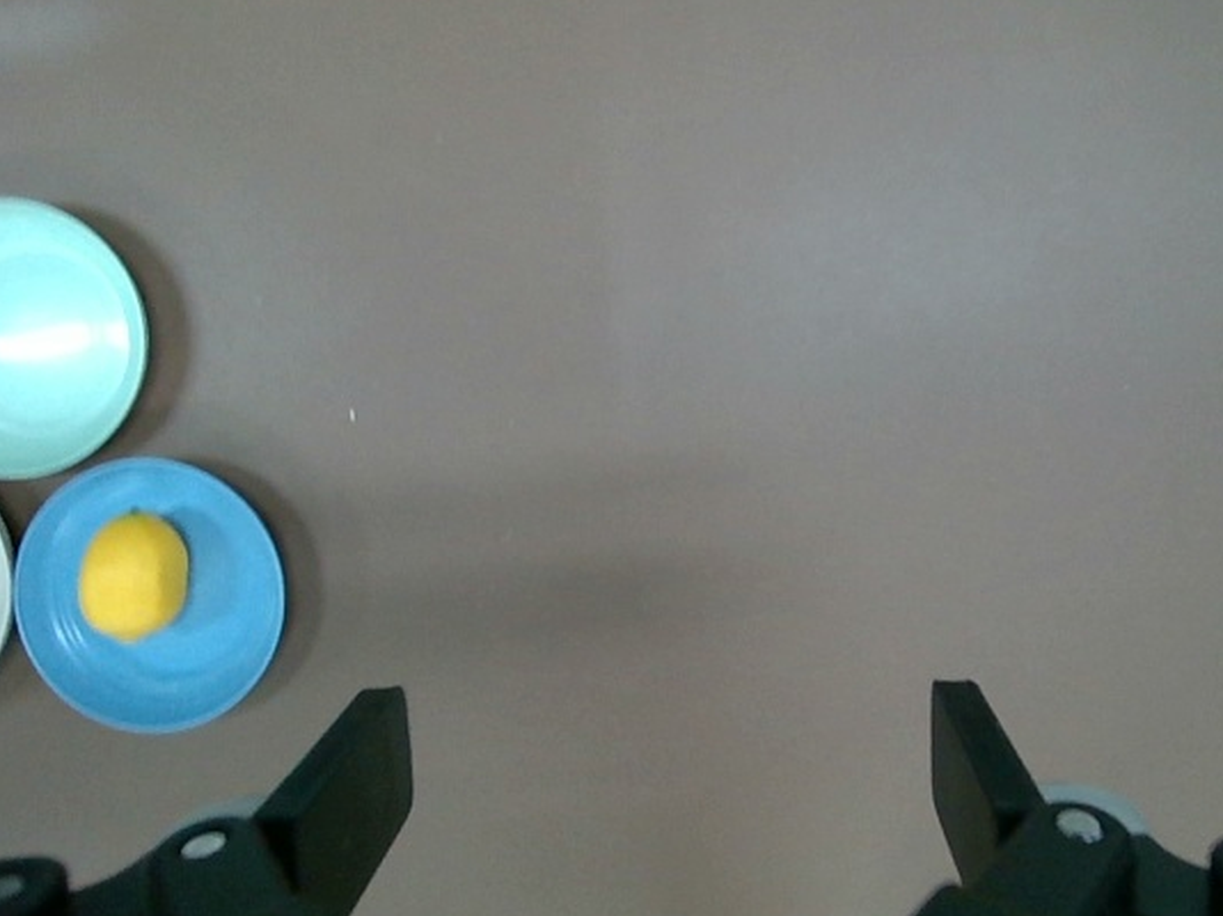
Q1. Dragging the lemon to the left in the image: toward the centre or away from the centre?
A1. away from the centre

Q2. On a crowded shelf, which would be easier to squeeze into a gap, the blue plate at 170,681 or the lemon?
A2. the lemon

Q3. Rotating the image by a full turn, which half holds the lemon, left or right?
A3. left

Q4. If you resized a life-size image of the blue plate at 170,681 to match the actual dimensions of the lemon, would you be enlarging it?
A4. no

